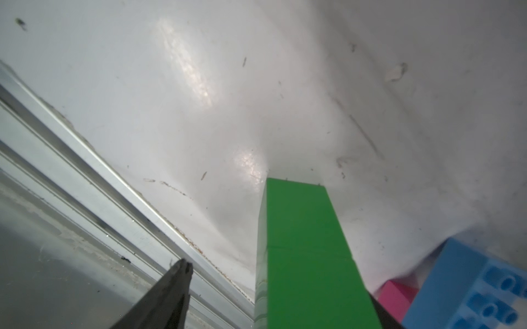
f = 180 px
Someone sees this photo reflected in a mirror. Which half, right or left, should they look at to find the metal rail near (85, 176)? right
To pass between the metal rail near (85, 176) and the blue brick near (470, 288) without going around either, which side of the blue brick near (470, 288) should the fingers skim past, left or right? left
